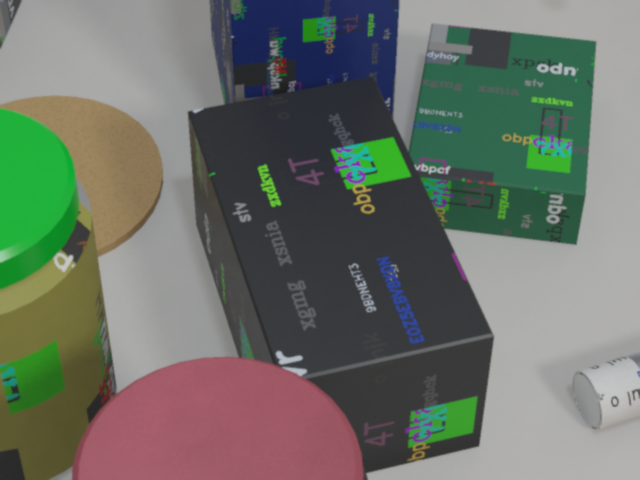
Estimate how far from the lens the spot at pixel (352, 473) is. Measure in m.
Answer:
0.411
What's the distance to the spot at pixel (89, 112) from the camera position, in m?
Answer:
0.653
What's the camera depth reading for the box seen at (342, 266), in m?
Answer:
0.520
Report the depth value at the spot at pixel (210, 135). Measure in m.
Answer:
0.561
